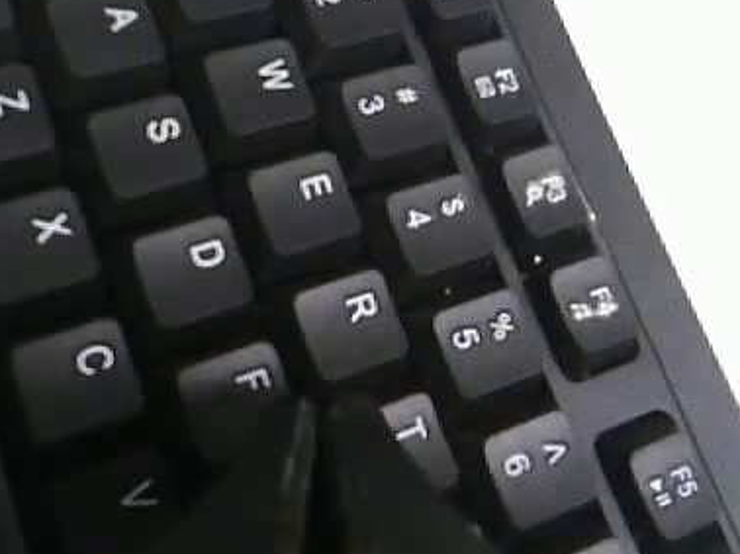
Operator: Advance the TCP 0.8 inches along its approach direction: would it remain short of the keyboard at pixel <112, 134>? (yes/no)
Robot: Yes
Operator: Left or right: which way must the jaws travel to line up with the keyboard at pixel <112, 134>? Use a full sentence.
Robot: Relative to the end effector, the keyboard at pixel <112, 134> falls on the left.
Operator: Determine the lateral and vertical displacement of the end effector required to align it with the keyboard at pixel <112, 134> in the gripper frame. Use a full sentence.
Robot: The in-plane displacement from the gripper axis to the keyboard at pixel <112, 134> amounts to 1.1 inches left and 1.6 inches up.
